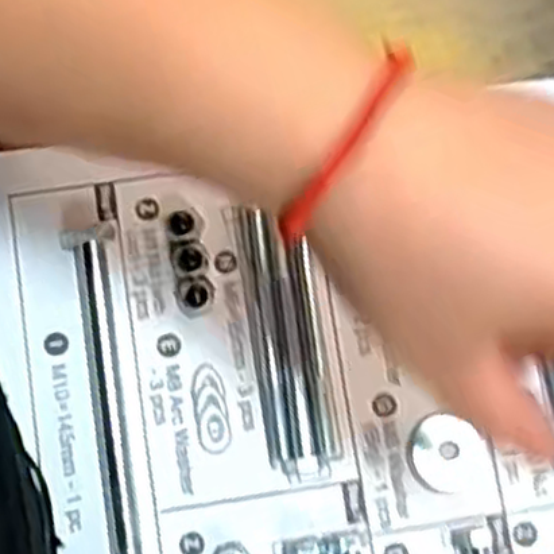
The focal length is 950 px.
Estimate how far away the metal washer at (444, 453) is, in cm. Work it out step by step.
Opposite edges: (407, 454), (488, 454)
True span: about 3.0 cm
Span in pixels = 488 - 407 = 81 px
Depth = focal length * true span / span in pixels = 950 * 3.0 / 81 = 35.2 cm
